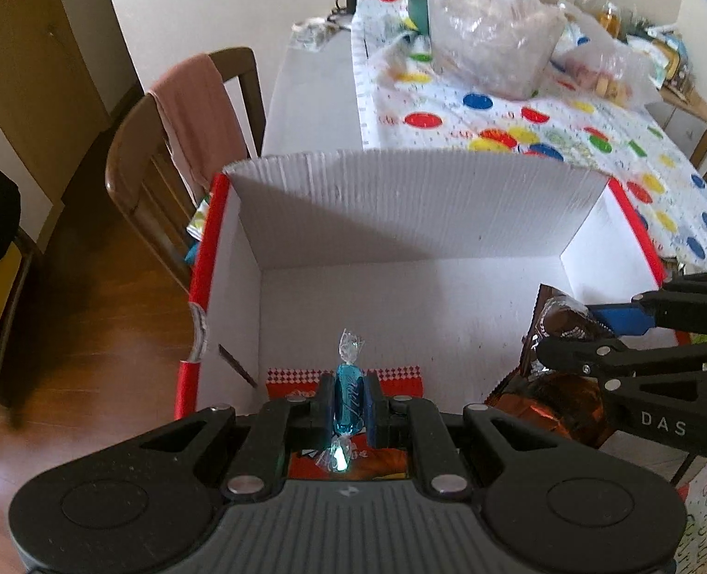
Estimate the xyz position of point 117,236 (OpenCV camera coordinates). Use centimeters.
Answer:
(-104.9, -23.7, 127.5)

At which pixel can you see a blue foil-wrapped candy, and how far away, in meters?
(348, 397), 0.121 meters

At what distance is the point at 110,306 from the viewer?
1098 millimetres

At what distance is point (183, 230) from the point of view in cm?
53.6

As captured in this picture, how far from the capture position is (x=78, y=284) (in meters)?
1.151

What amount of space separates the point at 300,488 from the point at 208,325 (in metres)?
0.109

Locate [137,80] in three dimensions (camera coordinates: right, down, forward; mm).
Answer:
(-1697, -1663, 1991)

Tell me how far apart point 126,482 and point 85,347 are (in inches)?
53.93

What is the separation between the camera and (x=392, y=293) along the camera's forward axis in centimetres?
26.2

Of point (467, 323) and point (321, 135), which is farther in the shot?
point (321, 135)

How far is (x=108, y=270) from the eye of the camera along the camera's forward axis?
1181 millimetres

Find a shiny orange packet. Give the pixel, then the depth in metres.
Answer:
(551, 408), 0.159 metres

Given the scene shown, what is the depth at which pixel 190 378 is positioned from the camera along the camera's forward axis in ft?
0.419

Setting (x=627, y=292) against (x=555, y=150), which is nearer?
(x=627, y=292)

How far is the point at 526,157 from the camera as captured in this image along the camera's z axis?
7.60 inches

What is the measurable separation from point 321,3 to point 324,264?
2.536ft

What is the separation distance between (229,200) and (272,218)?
0.042 m

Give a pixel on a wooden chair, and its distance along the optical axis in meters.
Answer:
[131, 151], 0.386 meters

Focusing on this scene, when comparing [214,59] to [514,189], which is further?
[214,59]

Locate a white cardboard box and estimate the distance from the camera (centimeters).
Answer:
(398, 208), 22.9 centimeters

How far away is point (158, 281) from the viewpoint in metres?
1.150
